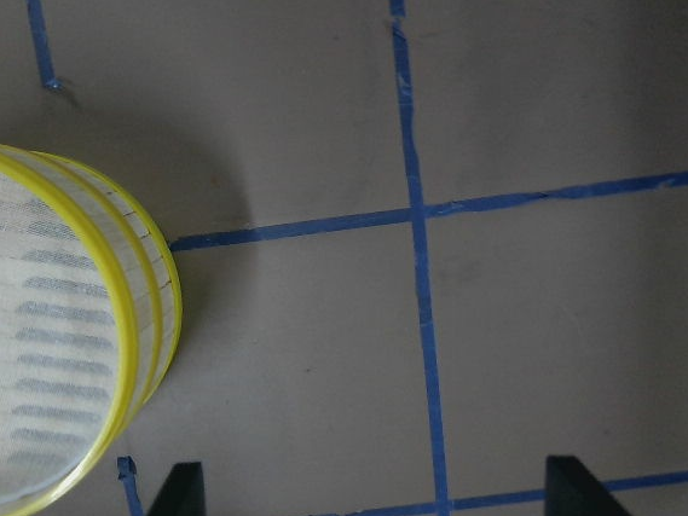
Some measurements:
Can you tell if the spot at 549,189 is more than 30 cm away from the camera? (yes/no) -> Yes
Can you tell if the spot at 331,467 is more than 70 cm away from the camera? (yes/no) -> No
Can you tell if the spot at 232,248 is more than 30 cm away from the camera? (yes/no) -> Yes
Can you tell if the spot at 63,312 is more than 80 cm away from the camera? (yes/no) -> No
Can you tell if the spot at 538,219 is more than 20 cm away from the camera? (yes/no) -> Yes
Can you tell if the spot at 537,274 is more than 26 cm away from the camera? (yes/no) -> Yes
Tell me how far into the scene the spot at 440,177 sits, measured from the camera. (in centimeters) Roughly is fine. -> 40 cm
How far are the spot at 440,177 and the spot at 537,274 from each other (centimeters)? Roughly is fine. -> 10 cm
